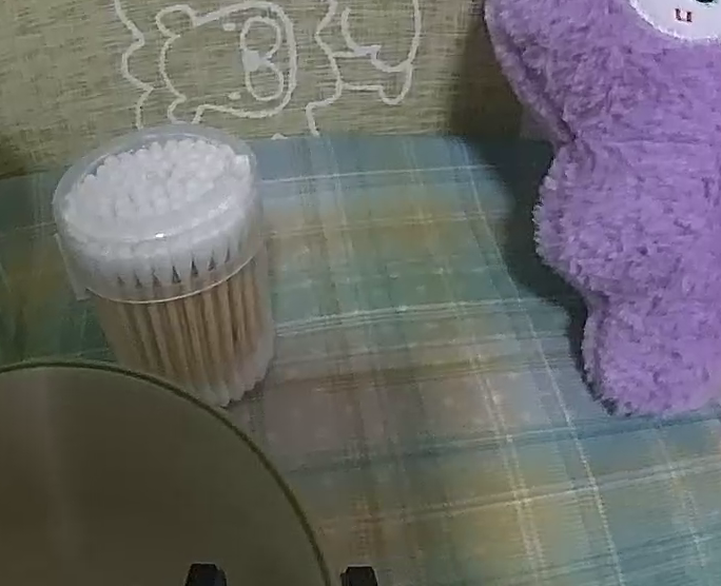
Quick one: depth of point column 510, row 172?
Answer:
28.8 cm.
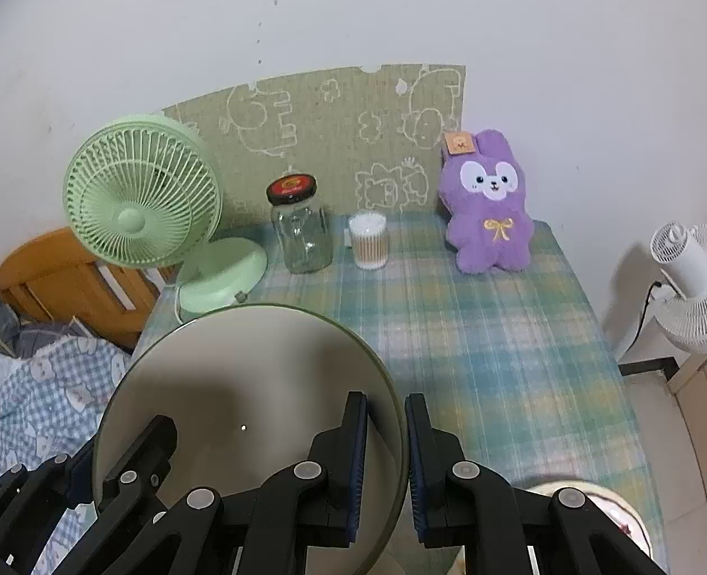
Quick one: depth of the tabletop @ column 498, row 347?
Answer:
39.7 cm.
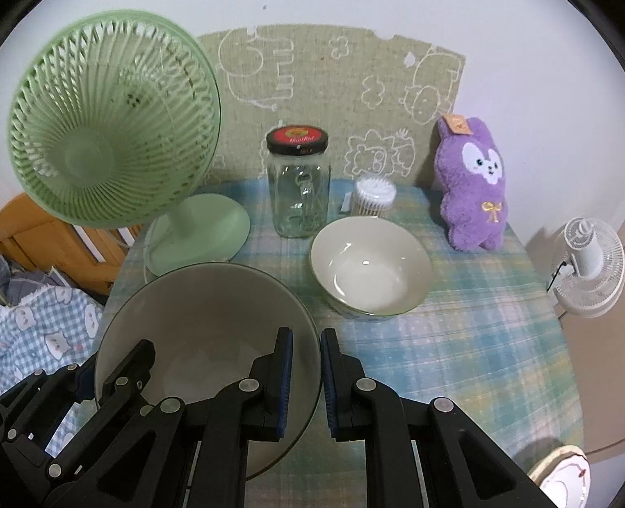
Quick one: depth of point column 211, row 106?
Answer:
15.7 cm.
